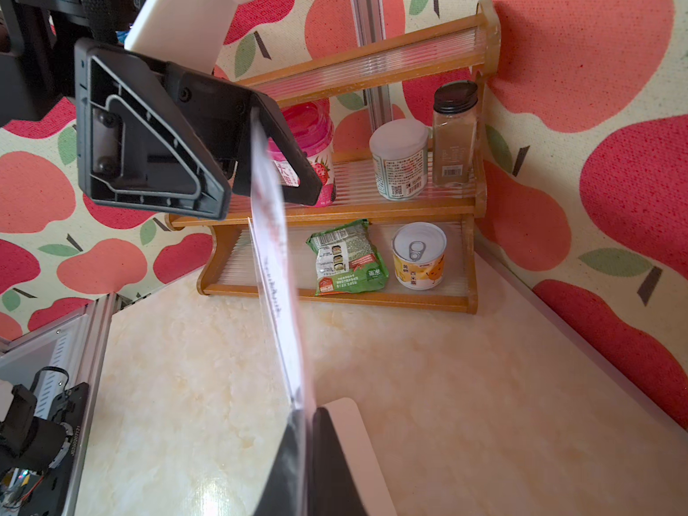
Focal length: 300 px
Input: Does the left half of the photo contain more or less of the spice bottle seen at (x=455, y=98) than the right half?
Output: less
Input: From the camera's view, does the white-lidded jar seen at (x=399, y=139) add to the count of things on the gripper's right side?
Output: yes
